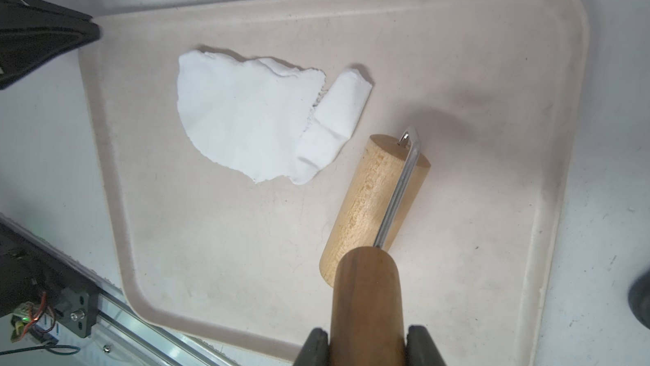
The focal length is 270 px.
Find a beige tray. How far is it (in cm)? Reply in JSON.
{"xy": [468, 51], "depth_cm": 17.2}
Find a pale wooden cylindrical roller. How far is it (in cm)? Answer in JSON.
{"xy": [378, 171], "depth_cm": 14.9}
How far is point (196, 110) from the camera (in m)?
0.234
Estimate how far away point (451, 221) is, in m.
0.194
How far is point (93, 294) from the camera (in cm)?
32.0
